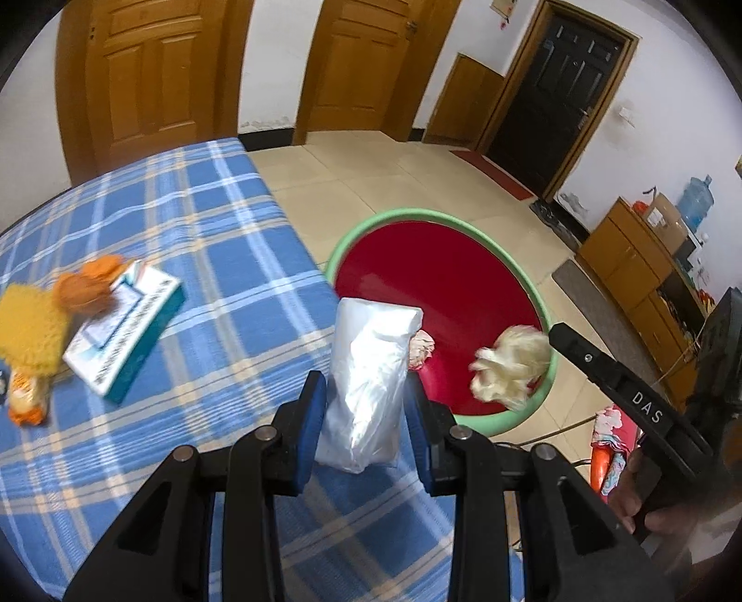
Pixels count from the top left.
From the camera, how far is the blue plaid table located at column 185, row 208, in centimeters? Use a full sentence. Looking through the camera, the blue plaid table located at column 185, row 208 is about 21.0cm away.
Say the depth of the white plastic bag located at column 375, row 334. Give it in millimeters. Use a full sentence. The distance between the lens and the white plastic bag located at column 375, row 334 is 104mm.
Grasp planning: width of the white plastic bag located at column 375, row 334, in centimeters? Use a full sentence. A gripper closing on the white plastic bag located at column 375, row 334 needs an opening of about 2.7cm.
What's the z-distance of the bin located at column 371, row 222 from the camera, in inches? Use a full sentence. The depth of the bin located at column 371, row 222 is 11.1in.
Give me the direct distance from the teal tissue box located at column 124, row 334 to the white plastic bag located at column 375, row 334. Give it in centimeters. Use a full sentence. The distance separating the teal tissue box located at column 124, row 334 and the white plastic bag located at column 375, row 334 is roughly 14.3cm.
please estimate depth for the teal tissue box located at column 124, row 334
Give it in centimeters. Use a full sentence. The teal tissue box located at column 124, row 334 has a depth from the camera of 11.9cm.
